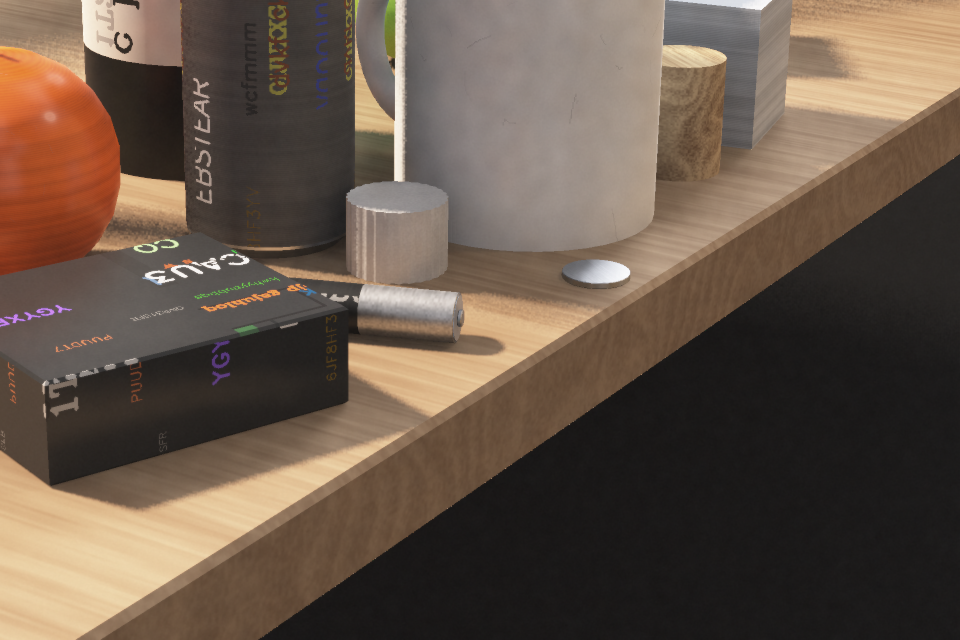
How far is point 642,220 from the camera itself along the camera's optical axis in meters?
0.726

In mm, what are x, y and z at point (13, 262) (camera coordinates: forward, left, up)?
(638, 132, 16)

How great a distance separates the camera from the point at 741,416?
4.292ft

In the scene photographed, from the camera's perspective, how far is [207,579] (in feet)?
1.668

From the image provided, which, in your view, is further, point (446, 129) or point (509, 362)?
point (446, 129)

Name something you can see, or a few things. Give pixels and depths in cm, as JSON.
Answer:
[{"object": "battery", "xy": [396, 310], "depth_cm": 62.8}, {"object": "coin", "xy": [596, 274], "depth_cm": 68.2}]

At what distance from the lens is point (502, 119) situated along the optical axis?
2.267 ft

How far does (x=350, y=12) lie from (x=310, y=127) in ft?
0.122

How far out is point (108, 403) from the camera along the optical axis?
545 mm

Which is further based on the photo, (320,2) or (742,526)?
(742,526)

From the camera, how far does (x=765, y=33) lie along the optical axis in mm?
806

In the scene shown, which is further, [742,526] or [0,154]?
[742,526]

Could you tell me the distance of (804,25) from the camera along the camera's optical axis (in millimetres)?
987

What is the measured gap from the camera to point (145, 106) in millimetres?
757

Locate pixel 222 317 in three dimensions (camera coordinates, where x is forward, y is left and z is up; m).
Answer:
(0.573, 0.065, 0.001)

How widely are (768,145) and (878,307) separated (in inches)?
17.38

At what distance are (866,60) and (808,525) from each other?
0.438 m

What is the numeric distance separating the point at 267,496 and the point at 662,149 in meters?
0.278
